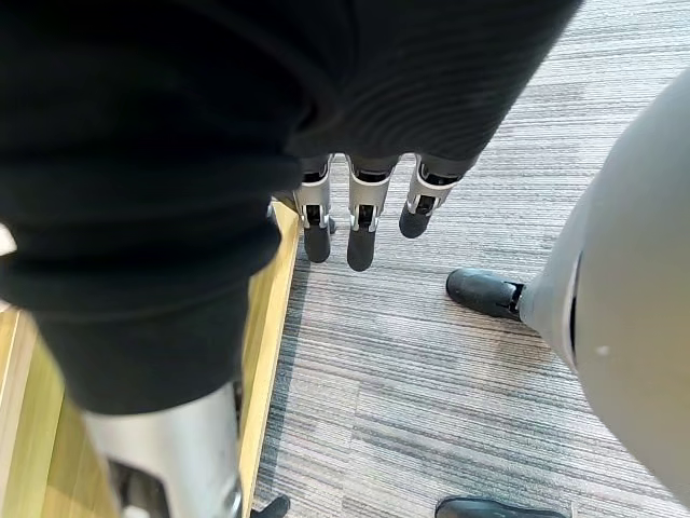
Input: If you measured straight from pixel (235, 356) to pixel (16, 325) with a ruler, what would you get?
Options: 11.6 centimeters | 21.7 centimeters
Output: 21.7 centimeters
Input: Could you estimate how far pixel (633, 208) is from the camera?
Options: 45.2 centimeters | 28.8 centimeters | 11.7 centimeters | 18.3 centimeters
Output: 11.7 centimeters
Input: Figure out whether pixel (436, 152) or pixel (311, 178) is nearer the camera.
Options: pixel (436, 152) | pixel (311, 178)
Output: pixel (436, 152)
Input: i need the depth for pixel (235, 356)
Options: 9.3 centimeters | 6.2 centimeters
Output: 6.2 centimeters
